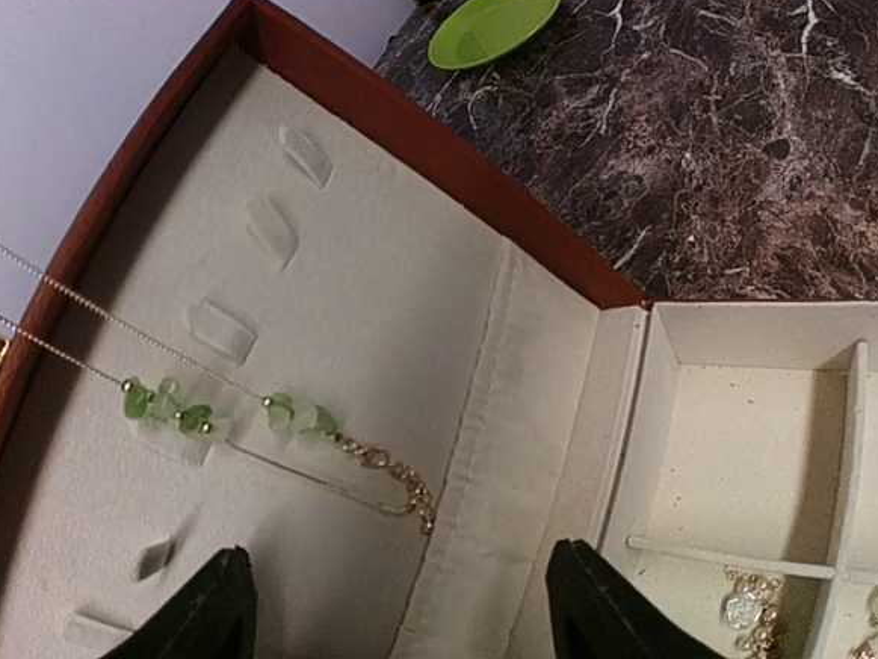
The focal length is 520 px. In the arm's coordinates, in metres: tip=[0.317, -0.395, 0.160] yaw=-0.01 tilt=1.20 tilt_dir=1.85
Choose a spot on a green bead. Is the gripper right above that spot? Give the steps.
Green bead: pixel (139, 398)
Going straight down, the gripper lands at: (601, 598)
Offset right in the image ≈ -0.037 m
Offset up in the image ≈ 0.032 m
Image right, in the arm's axes = (cos(yaw), sin(yaw)) = (cos(-0.01), sin(-0.01)) = (1.000, -0.010)
Image up, in the arm's axes = (-sin(yaw), cos(yaw)) = (0.010, 1.000)
Move = offset right × image right + offset up × image up = -0.037 × (1.000, -0.010) + 0.032 × (0.010, 1.000) = (-0.037, 0.032) m
New position = tip + move = (0.317, -0.395) + (-0.037, 0.032) = (0.280, -0.363) m
Length of the move = √((-0.037)² + 0.032²) = 0.049 m
Lined up (within 0.02 m)? 0.049 ≥ 0.02, so no
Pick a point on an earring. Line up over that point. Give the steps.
Earring: pixel (751, 612)
Going straight down, the gripper lands at: (601, 598)
Offset right in the image ≈ 0.062 m
Offset up in the image ≈ -0.021 m
Image right, in the arm's axes = (cos(yaw), sin(yaw)) = (cos(-0.01), sin(-0.01)) = (1.000, -0.010)
Image up, in the arm's axes = (-sin(yaw), cos(yaw)) = (0.010, 1.000)
Move = offset right × image right + offset up × image up = 0.062 × (1.000, -0.010) + (-0.021) × (0.010, 1.000) = (0.062, -0.022) m
New position = tip + move = (0.317, -0.395) + (0.062, -0.022) = (0.379, -0.417) m
Length of the move = √(0.062² + (-0.022)²) = 0.066 m
Lined up before moving (within 0.02 m)? 0.066 ≥ 0.02, so no
